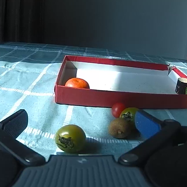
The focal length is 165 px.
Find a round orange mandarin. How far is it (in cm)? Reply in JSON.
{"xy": [77, 83], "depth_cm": 28.0}
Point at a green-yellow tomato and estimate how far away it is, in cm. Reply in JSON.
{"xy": [70, 142], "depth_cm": 15.9}
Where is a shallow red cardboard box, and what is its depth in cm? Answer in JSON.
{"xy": [128, 99], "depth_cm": 26.8}
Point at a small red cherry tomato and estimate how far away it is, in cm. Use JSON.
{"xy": [118, 108], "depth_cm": 24.4}
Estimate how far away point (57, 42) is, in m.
1.414
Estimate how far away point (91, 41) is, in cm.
133.1
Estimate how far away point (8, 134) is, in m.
0.079
